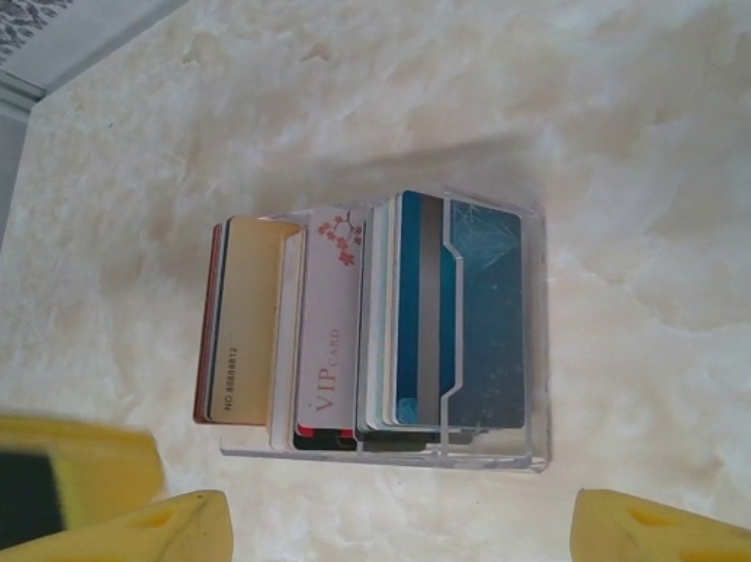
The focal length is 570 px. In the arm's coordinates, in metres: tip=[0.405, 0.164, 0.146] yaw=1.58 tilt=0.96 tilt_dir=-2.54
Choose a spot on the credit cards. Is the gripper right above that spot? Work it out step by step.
Credit cards: pixel (413, 318)
Where the gripper would land: (644, 495)
Offset right in the picture ≈ -0.056 m
Offset up in the picture ≈ 0.061 m
Picture right, in the arm's axes = (cos(yaw), sin(yaw)) = (cos(1.58), sin(1.58)) = (-0.009, 1.000)
Picture up, in the arm's axes = (-sin(yaw), cos(yaw)) = (-1.000, -0.009)
Move = offset right × picture right + offset up × picture up = -0.056 × (-0.009, 1.000) + 0.061 × (-1.000, -0.009) = (-0.060, -0.057) m
New position = tip + move = (0.405, 0.164) + (-0.060, -0.057) = (0.345, 0.107) m
Length of the move = √((-0.060)² + (-0.057)²) = 0.083 m
Lined up (within 0.02 m)? 0.083 ≥ 0.02, so no
